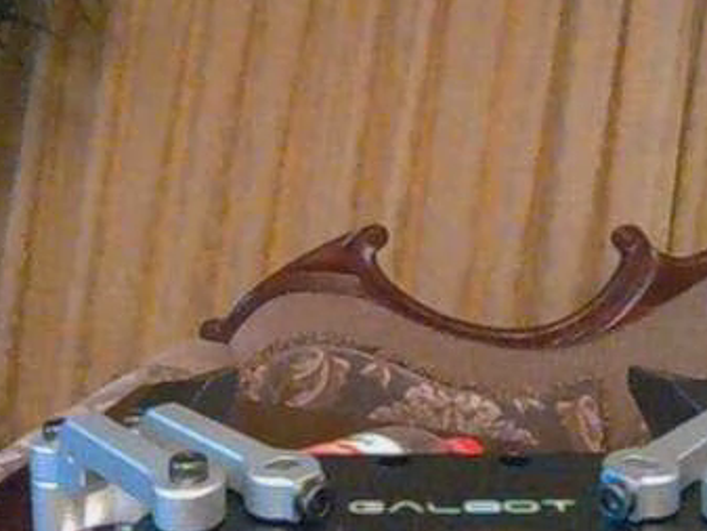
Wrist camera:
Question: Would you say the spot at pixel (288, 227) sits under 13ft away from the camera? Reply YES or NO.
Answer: YES

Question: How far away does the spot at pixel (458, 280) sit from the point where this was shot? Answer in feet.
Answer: 7.5

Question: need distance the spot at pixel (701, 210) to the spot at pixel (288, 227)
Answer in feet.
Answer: 3.8

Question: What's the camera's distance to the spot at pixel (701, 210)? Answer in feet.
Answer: 7.4

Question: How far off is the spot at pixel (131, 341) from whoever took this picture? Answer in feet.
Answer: 7.9

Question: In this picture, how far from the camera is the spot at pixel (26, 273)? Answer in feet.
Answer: 7.8

